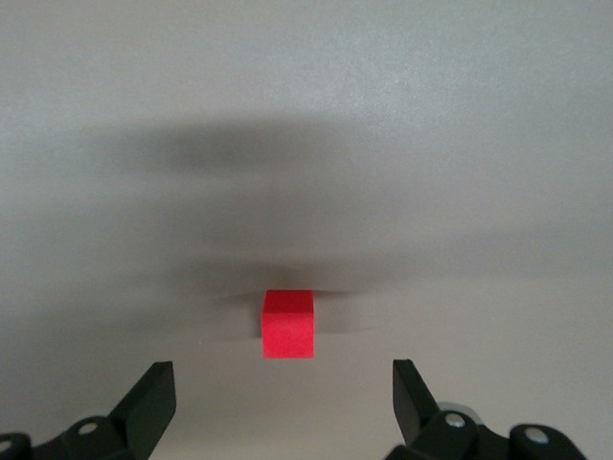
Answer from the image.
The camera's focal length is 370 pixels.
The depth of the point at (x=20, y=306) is 28 centimetres.
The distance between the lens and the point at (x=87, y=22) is 22 centimetres.
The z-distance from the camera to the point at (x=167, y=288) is 27 centimetres.
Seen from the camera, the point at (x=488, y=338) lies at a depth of 29 centimetres.
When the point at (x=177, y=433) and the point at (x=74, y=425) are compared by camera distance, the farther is the point at (x=177, y=433).
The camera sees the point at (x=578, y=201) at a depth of 26 centimetres.
